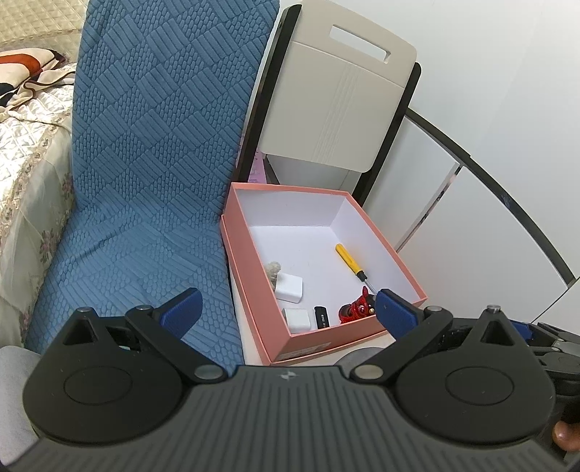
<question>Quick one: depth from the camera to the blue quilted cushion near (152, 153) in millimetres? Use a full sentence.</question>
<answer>Along the camera's viewing axis, the blue quilted cushion near (152, 153) is 475mm out.</answer>
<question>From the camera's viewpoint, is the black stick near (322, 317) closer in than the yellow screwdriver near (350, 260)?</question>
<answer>Yes</answer>
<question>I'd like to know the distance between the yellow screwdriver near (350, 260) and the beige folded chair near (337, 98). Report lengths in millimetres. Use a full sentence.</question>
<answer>The estimated distance from the beige folded chair near (337, 98) to the yellow screwdriver near (350, 260) is 368mm.</answer>
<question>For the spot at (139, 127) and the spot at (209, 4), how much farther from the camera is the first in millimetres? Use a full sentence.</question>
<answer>The spot at (139, 127) is farther from the camera than the spot at (209, 4) by 103mm.</answer>
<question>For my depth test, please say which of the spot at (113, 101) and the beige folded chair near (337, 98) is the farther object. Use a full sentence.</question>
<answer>Comparing the spot at (113, 101) with the beige folded chair near (337, 98), the object at greater depth is the beige folded chair near (337, 98).</answer>
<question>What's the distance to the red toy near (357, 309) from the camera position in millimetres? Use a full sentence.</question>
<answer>The red toy near (357, 309) sits 475mm from the camera.</answer>
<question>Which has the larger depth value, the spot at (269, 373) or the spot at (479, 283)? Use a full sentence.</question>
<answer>For the spot at (269, 373) versus the spot at (479, 283), the deeper object is the spot at (479, 283).</answer>
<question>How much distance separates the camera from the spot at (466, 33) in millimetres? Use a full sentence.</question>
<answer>In this image, the depth of the spot at (466, 33) is roughly 436mm.</answer>
